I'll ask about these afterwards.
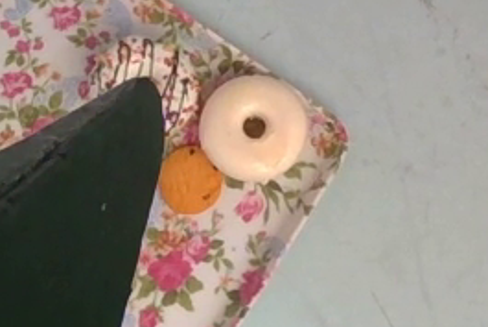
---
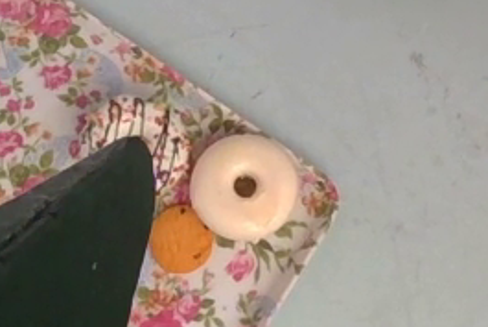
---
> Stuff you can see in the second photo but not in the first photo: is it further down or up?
up
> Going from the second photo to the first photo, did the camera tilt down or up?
down
